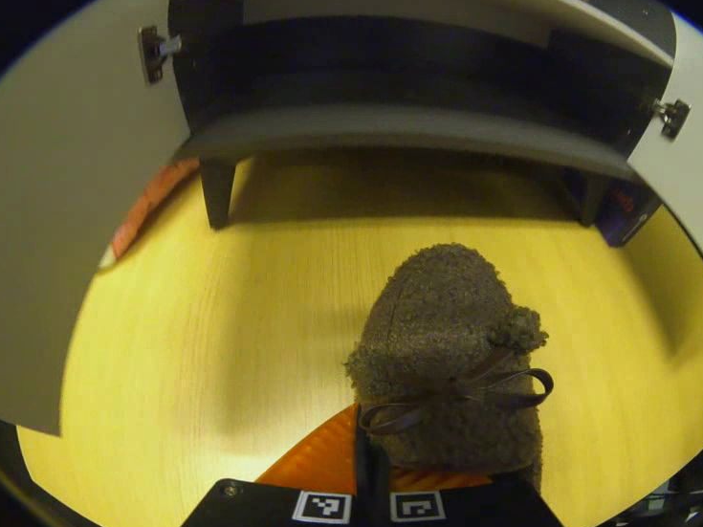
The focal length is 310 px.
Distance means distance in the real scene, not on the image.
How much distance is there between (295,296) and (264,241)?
8.6 cm

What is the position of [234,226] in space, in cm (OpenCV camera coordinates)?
(-13.8, -5.1, 34.1)

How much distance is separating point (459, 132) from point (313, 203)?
19.3cm

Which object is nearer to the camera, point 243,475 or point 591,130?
point 243,475

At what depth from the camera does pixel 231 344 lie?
0.830 feet

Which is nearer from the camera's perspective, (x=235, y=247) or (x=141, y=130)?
(x=141, y=130)

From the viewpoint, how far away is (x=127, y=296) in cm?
28.2

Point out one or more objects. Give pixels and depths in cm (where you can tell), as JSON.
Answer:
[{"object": "shoe cabinet", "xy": [411, 79]}, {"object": "brown fuzzy slipper", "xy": [451, 357]}, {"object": "yellow wooden floor", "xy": [210, 347], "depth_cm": 25.0}]

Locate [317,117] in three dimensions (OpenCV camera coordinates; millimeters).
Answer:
(-33, -151, 248)

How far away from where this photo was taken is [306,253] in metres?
0.31

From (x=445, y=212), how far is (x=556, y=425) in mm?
289

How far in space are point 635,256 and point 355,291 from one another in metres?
0.43

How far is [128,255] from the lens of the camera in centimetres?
31.9

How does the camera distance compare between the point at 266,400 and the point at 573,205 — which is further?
the point at 573,205

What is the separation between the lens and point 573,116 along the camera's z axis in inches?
12.21

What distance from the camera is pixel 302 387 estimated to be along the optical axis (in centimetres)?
22.9

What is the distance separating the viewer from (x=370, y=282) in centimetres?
29.1

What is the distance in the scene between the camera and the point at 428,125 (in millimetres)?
242
